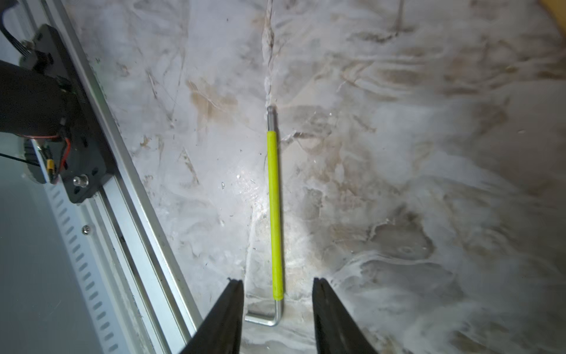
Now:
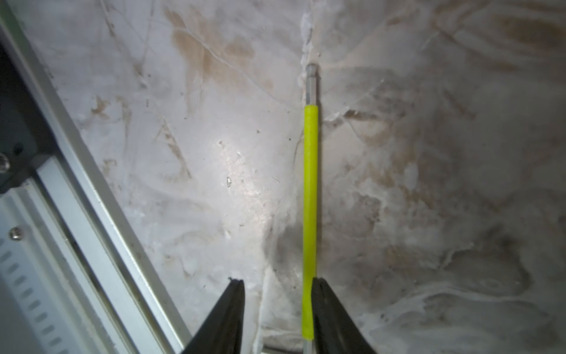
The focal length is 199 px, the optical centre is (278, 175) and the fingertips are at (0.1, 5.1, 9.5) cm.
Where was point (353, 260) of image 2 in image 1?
[307, 237]
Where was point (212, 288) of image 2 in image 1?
[211, 265]
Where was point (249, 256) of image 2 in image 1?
[236, 239]
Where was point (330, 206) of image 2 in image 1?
[289, 198]
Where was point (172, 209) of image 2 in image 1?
[186, 207]
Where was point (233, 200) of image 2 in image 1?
[225, 198]
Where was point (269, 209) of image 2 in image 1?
[249, 202]
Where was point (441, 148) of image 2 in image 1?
[357, 152]
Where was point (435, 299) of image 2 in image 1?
[368, 265]
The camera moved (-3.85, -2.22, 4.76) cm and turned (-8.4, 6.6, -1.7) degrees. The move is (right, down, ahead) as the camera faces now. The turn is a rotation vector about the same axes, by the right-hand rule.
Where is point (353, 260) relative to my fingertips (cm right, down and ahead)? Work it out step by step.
In image 1: (307, 237)
Lens distortion: small
Without the rotation = (307, 237) rotated by (8.4, -6.6, 1.7) degrees = (282, 206)
Shift in x = 282 - 353 = -71 px
Pixels from centre = 282 - 278 = 4 px
Depth = (focal length * move right - pixels from centre * move ahead) / shift = (199 * (-3.85) - 4 * 4.76) / (-71) = (-766.15 - 19.04) / (-71) = -785.19 / (-71) = 11.1 cm
Right of the camera: about 4.1 cm
Down from the camera: about 4.4 cm
From the fingertips = (right, down, depth) - fingertips = (4.1, 4.4, 11.1) - (0.1, 5.1, 9.5) = (4.0, -0.7, 1.6) cm
Would the fingertips close on that exact spot? no
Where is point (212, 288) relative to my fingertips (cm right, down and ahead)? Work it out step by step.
In image 1: (211, 265)
Lens distortion: small
Without the rotation = (211, 265) rotated by (8.4, -6.6, 1.7) degrees = (186, 233)
Shift in y = 233 - 288 = -55 px
Pixels from centre = 233 - 175 = 58 px
Depth = (focal length * move down - pixels from centre * move ahead) / shift = (199 * (-2.22) - 58 * 4.76) / (-55) = (-441.78 - 276.08) / (-55) = -717.86 / (-55) = 13.1 cm
Right of the camera: about -4.4 cm
Down from the camera: about 6.9 cm
From the fingertips = (right, down, depth) - fingertips = (-4.4, 6.9, 13.1) - (0.1, 5.1, 9.5) = (-4.5, 1.8, 3.6) cm
Would the fingertips close on that exact spot? no
